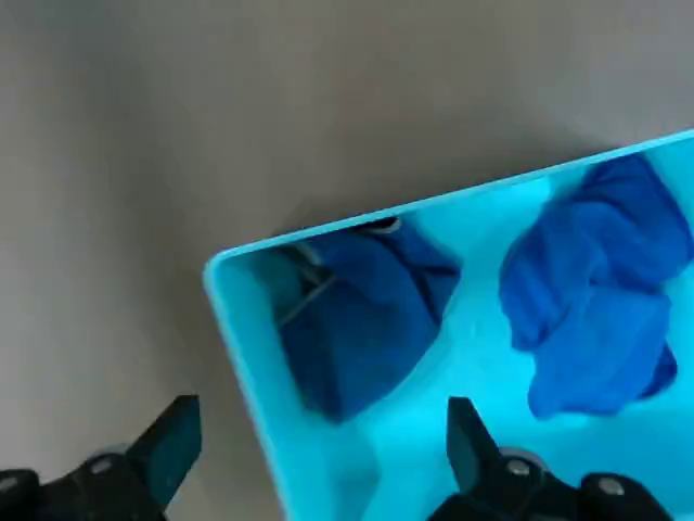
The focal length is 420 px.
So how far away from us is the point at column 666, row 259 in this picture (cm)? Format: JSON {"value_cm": 29.0}
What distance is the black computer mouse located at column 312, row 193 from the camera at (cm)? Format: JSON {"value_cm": null}
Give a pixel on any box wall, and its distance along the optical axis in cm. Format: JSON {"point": [252, 370], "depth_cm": 23.5}
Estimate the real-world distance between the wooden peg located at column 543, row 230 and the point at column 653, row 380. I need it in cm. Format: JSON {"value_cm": null}
